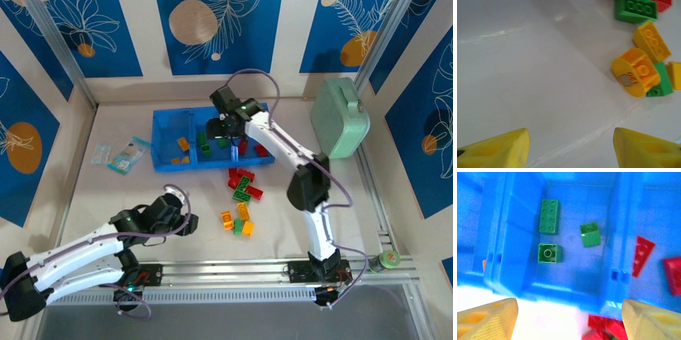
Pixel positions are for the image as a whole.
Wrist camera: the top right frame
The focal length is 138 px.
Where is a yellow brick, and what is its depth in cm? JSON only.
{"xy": [676, 74], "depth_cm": 20.0}
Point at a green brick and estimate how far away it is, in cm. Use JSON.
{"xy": [663, 83], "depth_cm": 19.2}
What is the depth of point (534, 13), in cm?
18.9
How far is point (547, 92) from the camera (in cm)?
18.0
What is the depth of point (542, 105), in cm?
17.6
